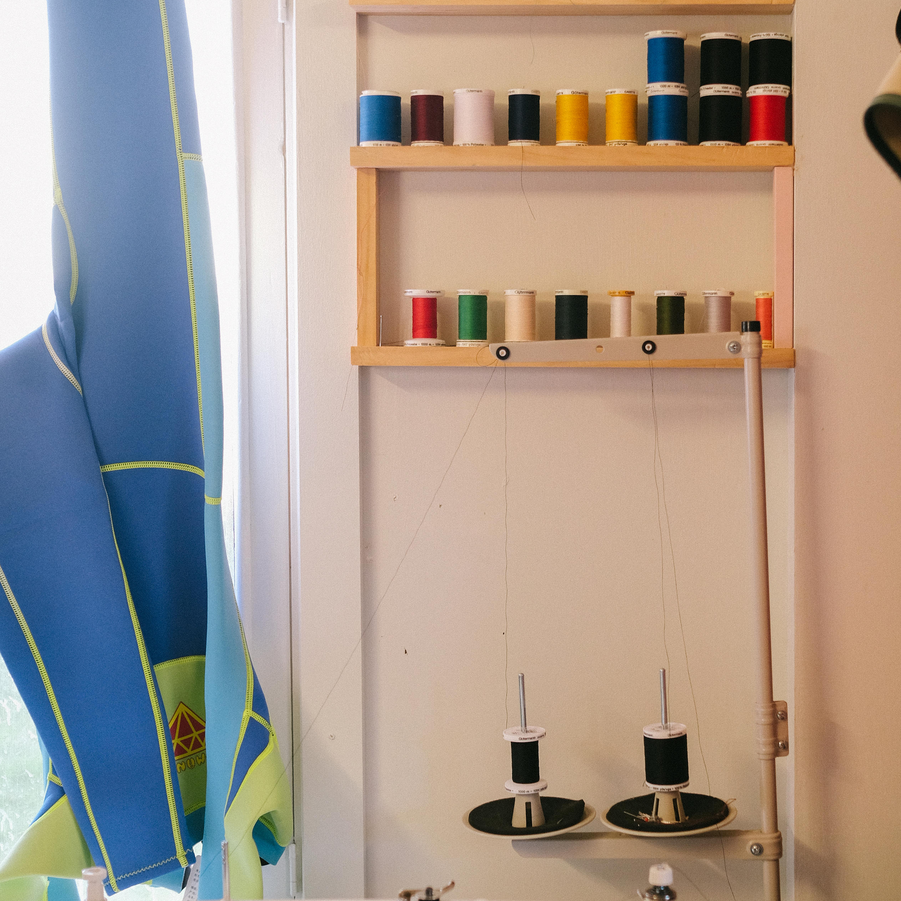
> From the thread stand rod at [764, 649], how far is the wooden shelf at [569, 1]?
66 cm
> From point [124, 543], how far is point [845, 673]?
74 cm
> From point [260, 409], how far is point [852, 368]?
62 cm
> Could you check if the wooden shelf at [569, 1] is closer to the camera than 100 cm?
No
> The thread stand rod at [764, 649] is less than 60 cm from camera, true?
No
